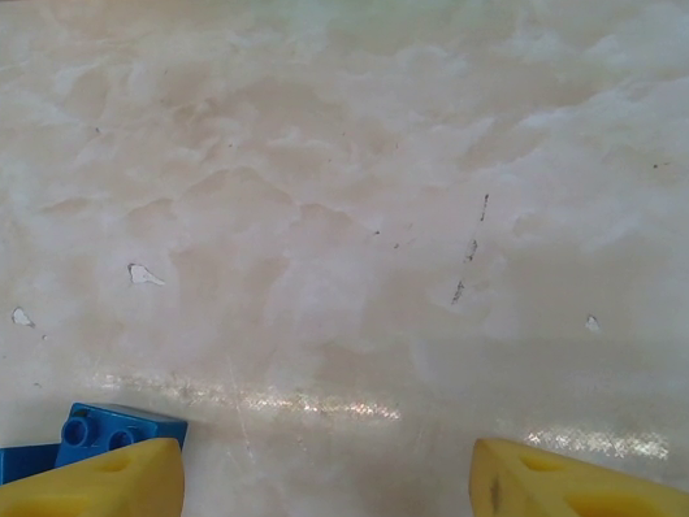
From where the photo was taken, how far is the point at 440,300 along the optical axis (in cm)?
16.4

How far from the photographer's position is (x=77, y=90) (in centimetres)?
21.8

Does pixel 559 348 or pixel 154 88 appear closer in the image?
pixel 559 348

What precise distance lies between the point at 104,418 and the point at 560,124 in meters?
0.176

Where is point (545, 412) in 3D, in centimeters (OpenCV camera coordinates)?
(5.8, 4.5, 15.0)

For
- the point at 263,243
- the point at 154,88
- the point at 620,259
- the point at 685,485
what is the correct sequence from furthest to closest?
the point at 154,88
the point at 263,243
the point at 620,259
the point at 685,485

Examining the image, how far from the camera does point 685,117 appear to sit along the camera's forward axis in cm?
16.8

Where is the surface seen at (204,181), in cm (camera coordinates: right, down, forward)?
(-5.3, -2.9, 19.3)

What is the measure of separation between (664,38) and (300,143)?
129mm

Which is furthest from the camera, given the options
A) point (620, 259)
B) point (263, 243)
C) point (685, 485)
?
point (263, 243)

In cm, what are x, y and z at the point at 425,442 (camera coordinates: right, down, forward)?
(2.4, 5.5, 15.3)

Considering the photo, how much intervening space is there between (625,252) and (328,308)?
9.4 centimetres

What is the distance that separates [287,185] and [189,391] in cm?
8.0

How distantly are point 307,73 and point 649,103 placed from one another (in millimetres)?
119

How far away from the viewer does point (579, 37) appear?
7.20 inches

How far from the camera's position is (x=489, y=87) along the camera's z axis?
0.183 meters

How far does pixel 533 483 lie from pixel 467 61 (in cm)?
15.6

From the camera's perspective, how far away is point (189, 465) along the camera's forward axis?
163 mm

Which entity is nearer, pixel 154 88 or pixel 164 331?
pixel 164 331

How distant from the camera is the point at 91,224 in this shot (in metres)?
0.197

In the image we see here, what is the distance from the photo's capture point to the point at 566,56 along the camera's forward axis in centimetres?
18.1

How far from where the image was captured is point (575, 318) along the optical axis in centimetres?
15.6
